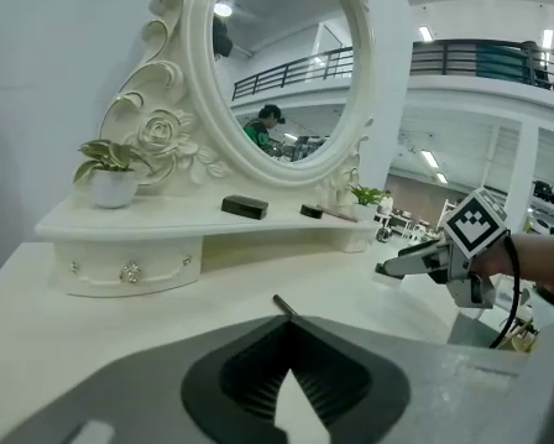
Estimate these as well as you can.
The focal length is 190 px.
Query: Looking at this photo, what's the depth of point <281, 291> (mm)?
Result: 272 millimetres
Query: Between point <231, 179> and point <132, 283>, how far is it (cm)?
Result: 23.6 centimetres
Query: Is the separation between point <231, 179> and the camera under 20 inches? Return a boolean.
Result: true
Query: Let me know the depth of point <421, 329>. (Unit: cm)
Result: 22.6 centimetres
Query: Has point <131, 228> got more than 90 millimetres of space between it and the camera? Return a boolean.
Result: true
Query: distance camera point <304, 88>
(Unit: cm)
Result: 363.2 centimetres
